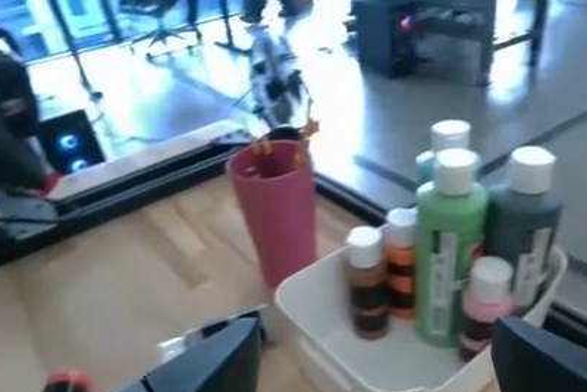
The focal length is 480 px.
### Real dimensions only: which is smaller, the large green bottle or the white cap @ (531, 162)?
the white cap

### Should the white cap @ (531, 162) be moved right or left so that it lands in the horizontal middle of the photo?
left

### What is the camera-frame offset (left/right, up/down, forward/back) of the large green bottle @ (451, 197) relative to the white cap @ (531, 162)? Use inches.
left: 1.9 inches, down: 0.8 inches and forward: 0.7 inches

